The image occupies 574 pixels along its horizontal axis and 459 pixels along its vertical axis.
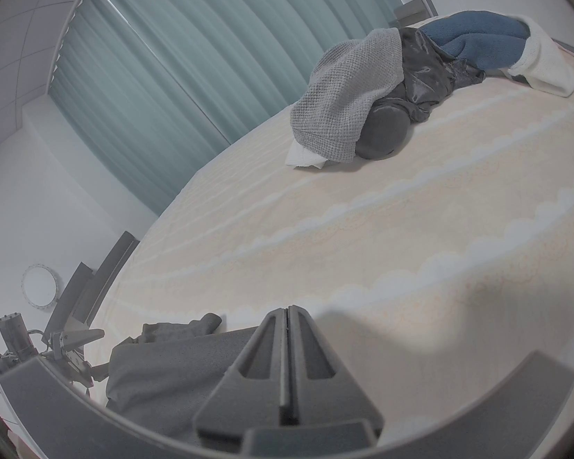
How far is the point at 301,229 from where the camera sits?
0.170 meters

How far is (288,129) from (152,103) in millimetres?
1586

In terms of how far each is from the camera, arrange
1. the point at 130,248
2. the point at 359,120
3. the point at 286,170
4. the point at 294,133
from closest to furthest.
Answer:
the point at 359,120 → the point at 294,133 → the point at 286,170 → the point at 130,248

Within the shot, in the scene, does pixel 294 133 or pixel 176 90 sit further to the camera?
pixel 176 90

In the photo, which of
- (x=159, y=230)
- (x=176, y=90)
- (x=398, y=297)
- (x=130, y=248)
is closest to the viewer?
(x=398, y=297)

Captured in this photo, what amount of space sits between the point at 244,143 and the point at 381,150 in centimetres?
81.0

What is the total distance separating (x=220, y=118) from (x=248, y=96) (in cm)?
29.5

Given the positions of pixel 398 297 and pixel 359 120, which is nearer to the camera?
pixel 398 297

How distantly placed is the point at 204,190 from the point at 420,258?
642 millimetres

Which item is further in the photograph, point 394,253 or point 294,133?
point 294,133

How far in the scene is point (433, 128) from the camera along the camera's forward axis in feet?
0.470

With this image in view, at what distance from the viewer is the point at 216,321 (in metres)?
0.143

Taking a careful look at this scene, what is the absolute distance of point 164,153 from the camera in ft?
4.870

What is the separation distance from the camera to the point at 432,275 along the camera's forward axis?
8.2 cm

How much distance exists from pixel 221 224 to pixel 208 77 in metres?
1.405

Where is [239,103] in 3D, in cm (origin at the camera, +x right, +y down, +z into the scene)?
(-35.5, -94.9, 115.1)

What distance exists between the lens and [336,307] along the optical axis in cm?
10.6

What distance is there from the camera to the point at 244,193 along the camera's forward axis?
32.3 cm

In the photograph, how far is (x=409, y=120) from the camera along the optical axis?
0.500 ft

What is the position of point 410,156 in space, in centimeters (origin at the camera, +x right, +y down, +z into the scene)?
(11.9, -6.8, 14.3)

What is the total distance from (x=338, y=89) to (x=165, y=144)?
6.240 feet

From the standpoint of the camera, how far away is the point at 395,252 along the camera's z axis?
0.104 meters

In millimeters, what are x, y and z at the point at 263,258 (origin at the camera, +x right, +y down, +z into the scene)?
(-23, 29, 174)
